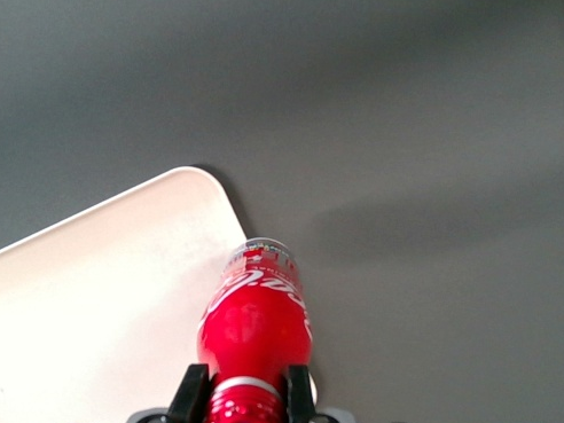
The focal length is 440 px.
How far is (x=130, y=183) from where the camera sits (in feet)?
1.250

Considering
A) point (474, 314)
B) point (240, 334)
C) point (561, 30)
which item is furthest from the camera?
point (474, 314)

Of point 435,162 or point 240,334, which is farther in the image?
point 435,162

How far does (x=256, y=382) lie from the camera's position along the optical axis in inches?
5.10

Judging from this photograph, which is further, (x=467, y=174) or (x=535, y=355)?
(x=535, y=355)

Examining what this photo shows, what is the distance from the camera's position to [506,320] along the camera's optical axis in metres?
0.392

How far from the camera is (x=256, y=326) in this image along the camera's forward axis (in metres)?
0.156

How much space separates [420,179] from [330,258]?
100 mm

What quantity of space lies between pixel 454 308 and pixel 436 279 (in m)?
0.033

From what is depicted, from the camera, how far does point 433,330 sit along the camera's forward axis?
39.6 centimetres

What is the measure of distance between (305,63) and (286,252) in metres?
0.176

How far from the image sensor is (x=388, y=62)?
360 mm

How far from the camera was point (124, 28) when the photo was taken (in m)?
0.361

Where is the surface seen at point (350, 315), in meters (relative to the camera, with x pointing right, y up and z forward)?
(0.061, -0.094, 0.396)

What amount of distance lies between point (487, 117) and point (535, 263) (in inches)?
5.23

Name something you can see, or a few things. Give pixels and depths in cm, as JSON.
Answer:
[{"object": "bottle", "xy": [252, 323], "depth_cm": 15.7}]

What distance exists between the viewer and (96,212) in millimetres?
385

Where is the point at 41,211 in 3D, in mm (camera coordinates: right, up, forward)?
(-215, 0, 387)
